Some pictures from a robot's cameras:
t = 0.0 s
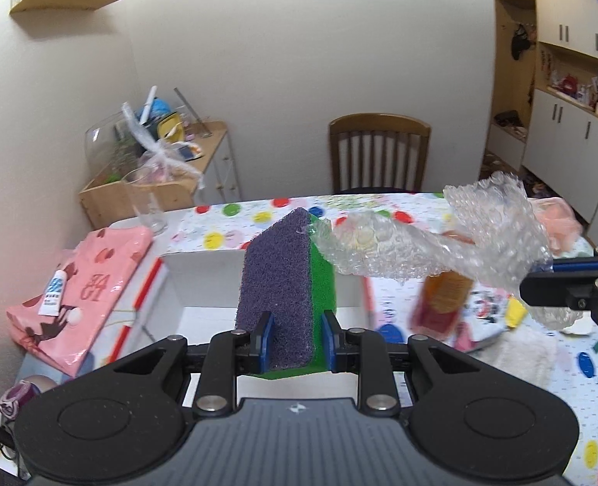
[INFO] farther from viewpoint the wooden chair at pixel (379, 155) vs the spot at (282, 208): the wooden chair at pixel (379, 155)
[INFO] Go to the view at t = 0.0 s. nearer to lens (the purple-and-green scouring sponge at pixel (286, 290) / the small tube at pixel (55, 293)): the purple-and-green scouring sponge
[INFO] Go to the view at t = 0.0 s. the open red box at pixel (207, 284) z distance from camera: 39 cm
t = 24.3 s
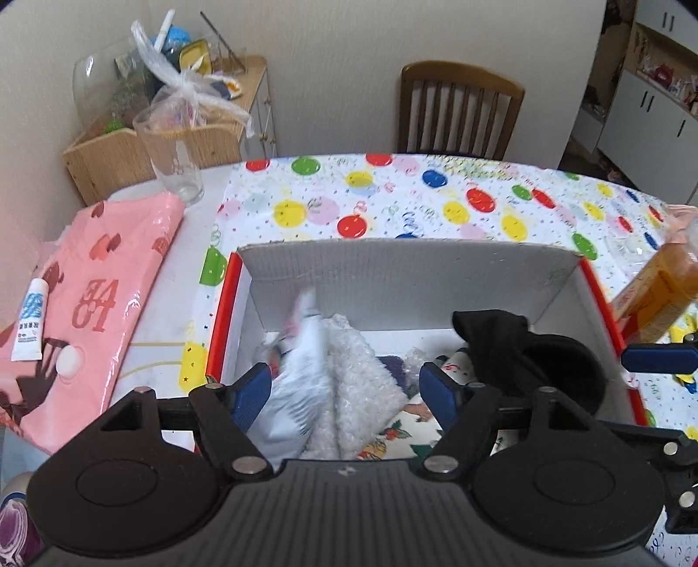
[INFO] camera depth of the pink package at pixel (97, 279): 31 cm
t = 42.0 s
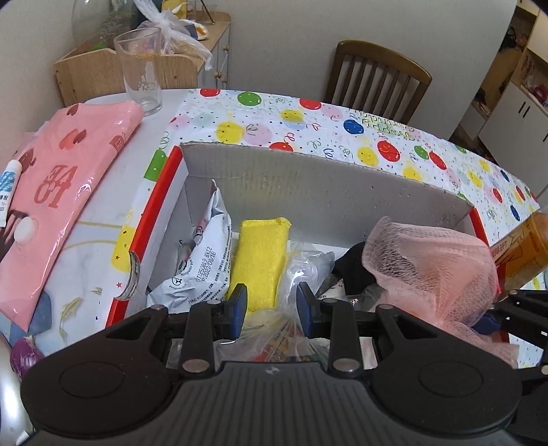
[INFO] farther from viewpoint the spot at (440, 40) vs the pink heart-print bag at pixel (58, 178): the spot at (440, 40)
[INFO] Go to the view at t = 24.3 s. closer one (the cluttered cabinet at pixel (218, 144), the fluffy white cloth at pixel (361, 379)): the fluffy white cloth
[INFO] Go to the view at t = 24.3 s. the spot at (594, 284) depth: 20 cm
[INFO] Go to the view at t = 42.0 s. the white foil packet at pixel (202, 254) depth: 16 cm
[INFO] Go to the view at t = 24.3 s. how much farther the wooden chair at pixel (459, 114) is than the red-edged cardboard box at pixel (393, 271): 77 cm
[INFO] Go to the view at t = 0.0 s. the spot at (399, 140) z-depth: 117 cm
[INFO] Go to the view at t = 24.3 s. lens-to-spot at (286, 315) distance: 27 cm
